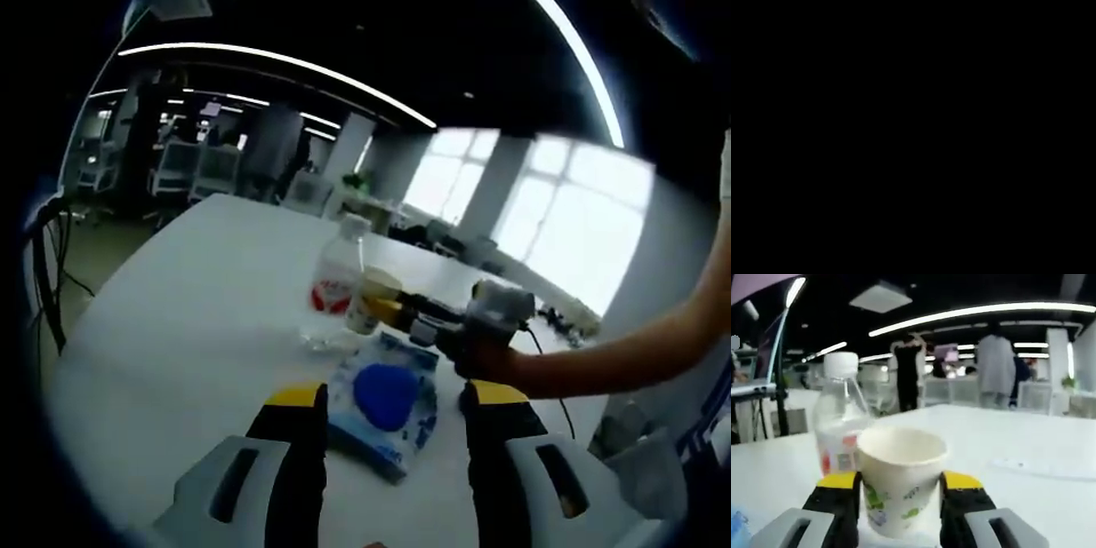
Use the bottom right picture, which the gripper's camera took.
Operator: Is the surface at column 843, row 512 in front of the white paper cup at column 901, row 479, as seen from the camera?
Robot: yes
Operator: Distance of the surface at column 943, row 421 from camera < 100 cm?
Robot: yes
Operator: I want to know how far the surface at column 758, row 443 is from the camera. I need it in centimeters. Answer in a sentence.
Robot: From the viewpoint of this photo, the surface at column 758, row 443 is 30.7 cm away.
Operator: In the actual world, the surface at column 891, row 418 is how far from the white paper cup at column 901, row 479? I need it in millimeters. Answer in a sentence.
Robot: The surface at column 891, row 418 and the white paper cup at column 901, row 479 are 573 mm apart.
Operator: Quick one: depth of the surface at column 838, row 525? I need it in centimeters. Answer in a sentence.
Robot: From the lens, the surface at column 838, row 525 is about 5.6 cm away.
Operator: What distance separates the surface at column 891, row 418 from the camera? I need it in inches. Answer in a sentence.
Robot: The camera is separated from the surface at column 891, row 418 by 26.1 in.
